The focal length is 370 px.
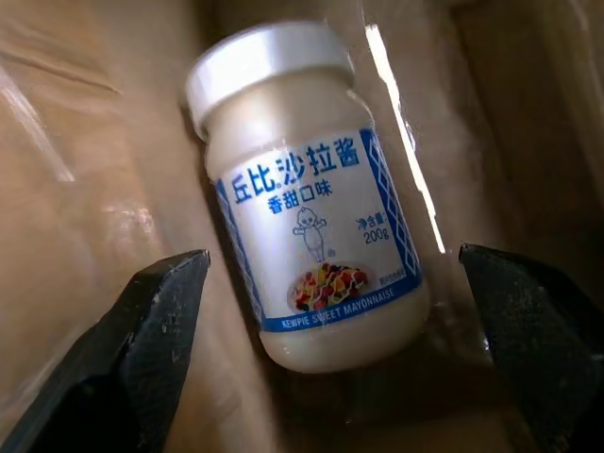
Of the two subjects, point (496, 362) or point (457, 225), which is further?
point (457, 225)

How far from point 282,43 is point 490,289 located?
84 millimetres

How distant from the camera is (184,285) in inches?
3.35

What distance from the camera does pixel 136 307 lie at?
0.067 m

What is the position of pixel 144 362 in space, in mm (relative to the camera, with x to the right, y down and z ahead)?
(-27, 24, 65)

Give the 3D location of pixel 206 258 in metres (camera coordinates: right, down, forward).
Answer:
(-0.022, 0.008, 0.091)

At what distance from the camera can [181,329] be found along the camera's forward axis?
83mm

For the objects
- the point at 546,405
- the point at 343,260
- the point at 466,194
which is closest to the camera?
the point at 546,405

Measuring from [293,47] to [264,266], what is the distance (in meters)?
0.062

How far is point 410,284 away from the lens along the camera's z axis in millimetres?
106

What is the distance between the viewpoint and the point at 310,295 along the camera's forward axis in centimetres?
10.1

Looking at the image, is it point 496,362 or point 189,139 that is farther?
point 189,139

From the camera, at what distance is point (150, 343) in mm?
68

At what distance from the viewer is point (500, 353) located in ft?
0.273

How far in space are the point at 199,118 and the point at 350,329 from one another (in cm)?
7.6

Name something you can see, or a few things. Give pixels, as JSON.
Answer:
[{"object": "brown paper bag", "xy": [85, 179]}]

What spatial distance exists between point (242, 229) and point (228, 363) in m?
0.040

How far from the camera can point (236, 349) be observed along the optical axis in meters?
0.114
